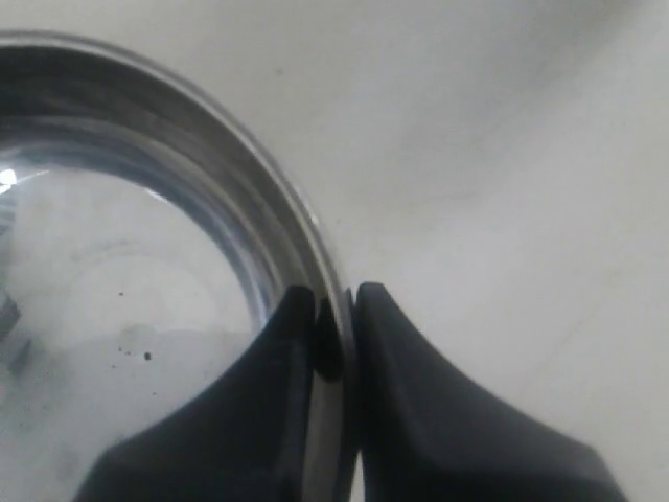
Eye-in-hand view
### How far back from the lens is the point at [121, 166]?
about 147 mm

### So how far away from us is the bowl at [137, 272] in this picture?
about 152 mm

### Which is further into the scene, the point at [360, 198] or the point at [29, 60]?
the point at [360, 198]

